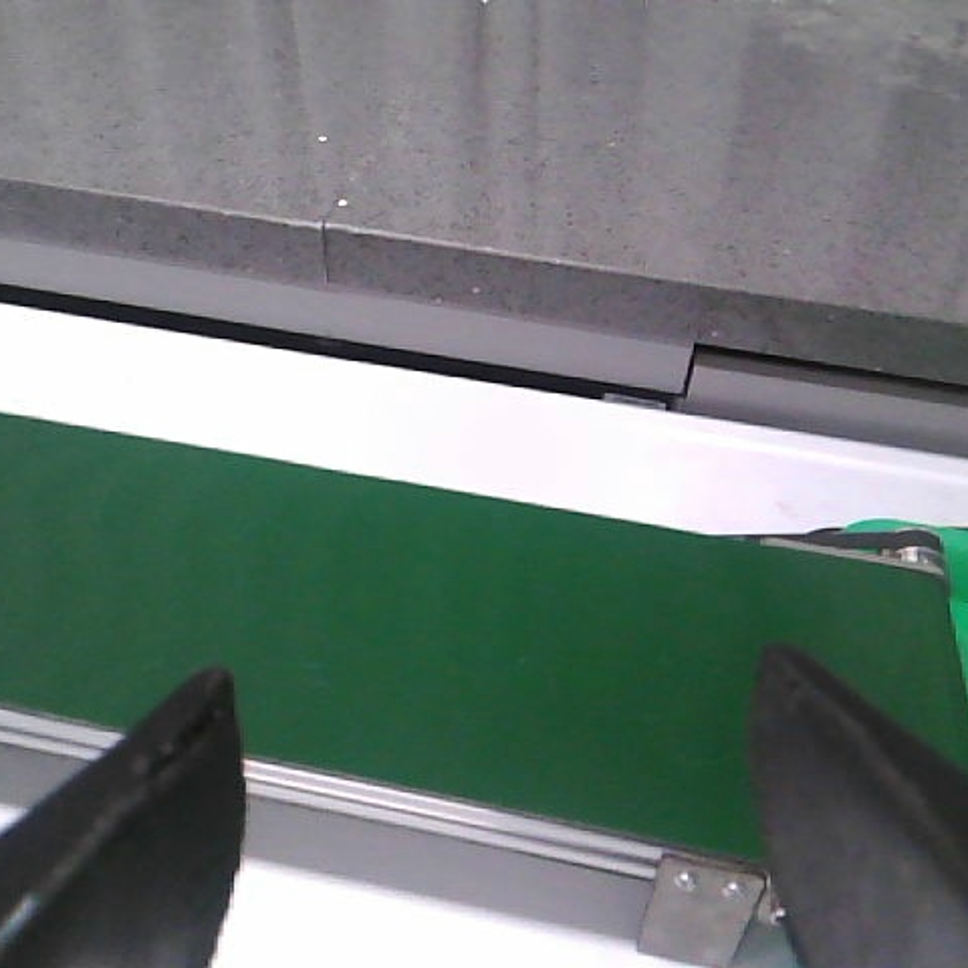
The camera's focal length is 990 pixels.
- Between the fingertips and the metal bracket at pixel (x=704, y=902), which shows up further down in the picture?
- The metal bracket at pixel (x=704, y=902) is further down in the picture.
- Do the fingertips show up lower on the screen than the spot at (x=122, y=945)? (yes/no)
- No.
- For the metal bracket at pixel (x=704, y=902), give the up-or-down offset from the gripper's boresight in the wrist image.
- Around 7.3 inches down, I think.
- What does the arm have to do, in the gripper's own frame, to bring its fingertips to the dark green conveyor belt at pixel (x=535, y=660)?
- It's 0.6 inches to the right, 5.3 inches down and 9.1 inches forward.
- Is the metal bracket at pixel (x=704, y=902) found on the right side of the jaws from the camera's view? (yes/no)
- Yes
